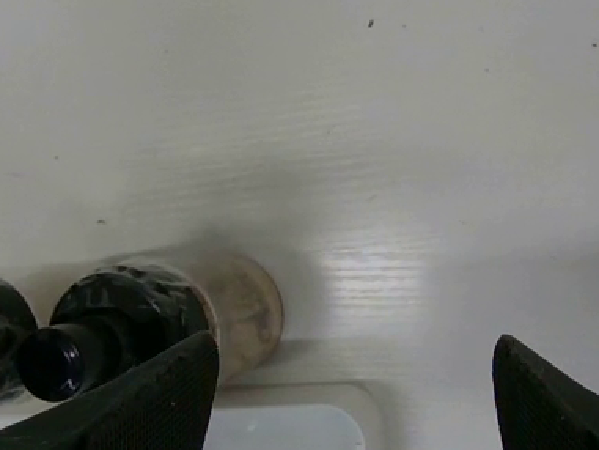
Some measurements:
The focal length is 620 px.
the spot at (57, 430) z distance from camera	9.1 centimetres.
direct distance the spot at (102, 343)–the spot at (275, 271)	12.9 centimetres.
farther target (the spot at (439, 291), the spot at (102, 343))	The spot at (439, 291).
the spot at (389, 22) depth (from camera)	31.5 centimetres.
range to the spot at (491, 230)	29.6 centimetres.
